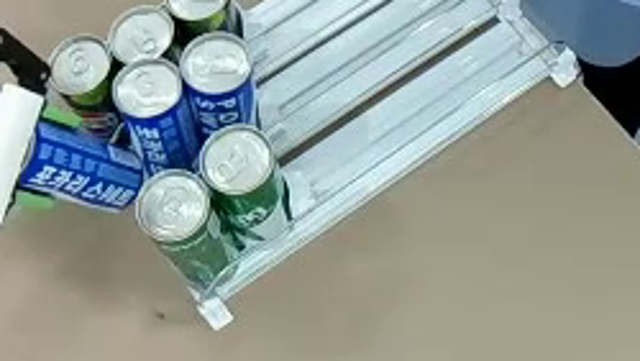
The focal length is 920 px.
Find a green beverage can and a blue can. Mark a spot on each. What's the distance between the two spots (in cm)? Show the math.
Green beverage can: pixel (236, 157), depth ~ 62.7 cm
Blue can: pixel (78, 167), depth ~ 61.6 cm
Difference in the image plane ~ 11.3 cm
Depth difference = 62.7 - 61.6 = 1.1 cm
Straight-line distance = sqrt(difference in the image plane**2 + depth difference**2) = sqrt(11.3**2 + 1.1**2) = 11.4 cm
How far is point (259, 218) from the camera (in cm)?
67.5
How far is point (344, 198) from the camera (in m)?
0.756
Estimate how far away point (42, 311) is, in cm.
72.8
